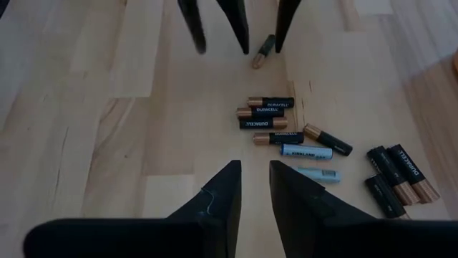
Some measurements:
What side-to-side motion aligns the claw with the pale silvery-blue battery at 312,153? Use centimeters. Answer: right 6 centimeters
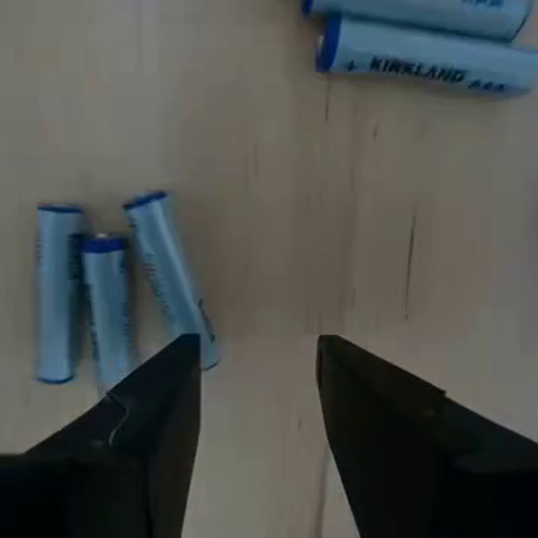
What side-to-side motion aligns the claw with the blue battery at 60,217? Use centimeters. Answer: left 4 centimeters
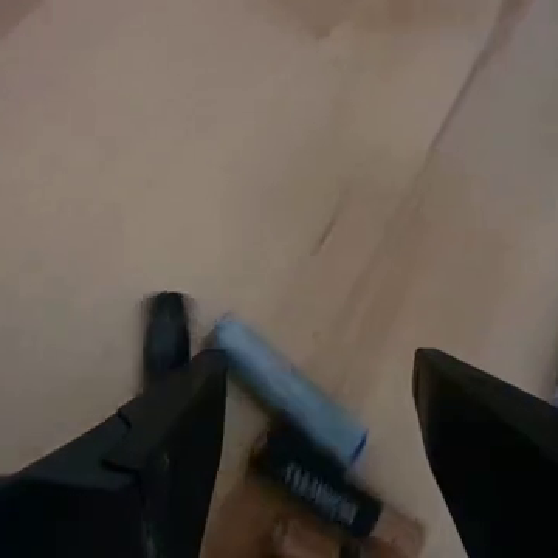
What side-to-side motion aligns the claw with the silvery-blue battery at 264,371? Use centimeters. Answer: left 1 centimeter
